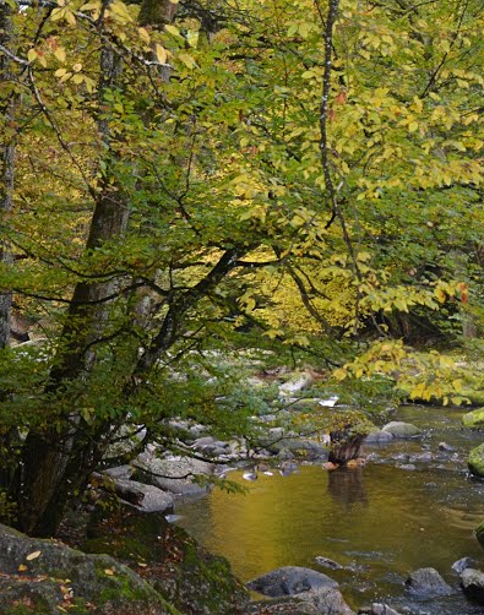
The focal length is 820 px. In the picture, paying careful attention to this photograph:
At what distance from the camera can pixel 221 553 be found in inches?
451

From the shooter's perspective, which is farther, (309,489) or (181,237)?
(309,489)

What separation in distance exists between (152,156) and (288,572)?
5.78 meters

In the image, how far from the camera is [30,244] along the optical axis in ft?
23.6

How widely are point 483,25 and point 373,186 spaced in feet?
6.95

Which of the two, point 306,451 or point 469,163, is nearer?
point 469,163

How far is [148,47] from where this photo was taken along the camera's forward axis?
4.89 m

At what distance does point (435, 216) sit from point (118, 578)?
11.6 ft

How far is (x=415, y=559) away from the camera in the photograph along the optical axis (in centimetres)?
1112

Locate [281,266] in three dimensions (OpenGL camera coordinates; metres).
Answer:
(0.30, 0.31, -6.20)

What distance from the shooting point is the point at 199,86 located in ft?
20.4

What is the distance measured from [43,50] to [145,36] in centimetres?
55

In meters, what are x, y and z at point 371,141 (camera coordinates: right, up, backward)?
(0.84, 1.06, -5.23)

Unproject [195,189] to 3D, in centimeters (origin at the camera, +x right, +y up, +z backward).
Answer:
(-35, 92, -648)

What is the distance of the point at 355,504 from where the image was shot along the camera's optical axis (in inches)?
538

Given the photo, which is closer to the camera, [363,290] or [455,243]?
[363,290]

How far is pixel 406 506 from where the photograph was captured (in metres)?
13.5

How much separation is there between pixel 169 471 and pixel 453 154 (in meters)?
10.8

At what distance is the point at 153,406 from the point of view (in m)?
6.92

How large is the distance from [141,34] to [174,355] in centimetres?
357

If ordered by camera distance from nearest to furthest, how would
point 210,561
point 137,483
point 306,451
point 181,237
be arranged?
1. point 181,237
2. point 210,561
3. point 137,483
4. point 306,451

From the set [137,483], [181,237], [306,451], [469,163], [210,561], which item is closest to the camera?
[469,163]

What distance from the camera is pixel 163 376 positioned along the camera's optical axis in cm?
736
